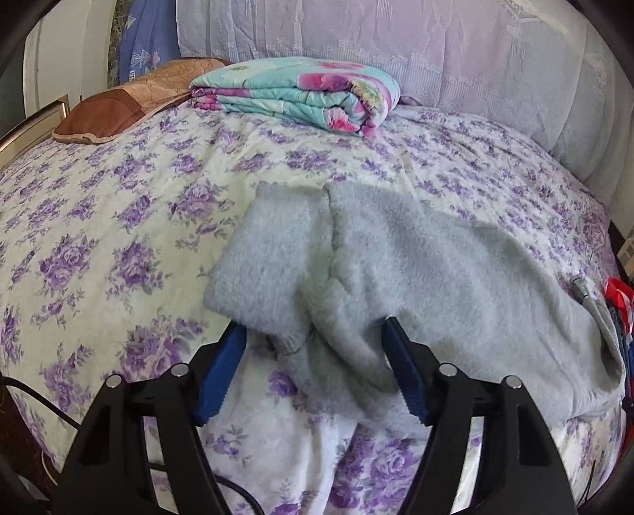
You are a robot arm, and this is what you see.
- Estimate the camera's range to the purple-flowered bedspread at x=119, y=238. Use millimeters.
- 161 mm.
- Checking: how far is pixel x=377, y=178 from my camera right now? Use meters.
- 0.298 m.
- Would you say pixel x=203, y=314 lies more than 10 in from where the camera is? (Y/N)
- N.
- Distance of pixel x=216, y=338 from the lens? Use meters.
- 0.125 m.
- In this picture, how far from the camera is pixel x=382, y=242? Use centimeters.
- 15.4 cm.
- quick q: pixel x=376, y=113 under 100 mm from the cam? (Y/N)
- N.
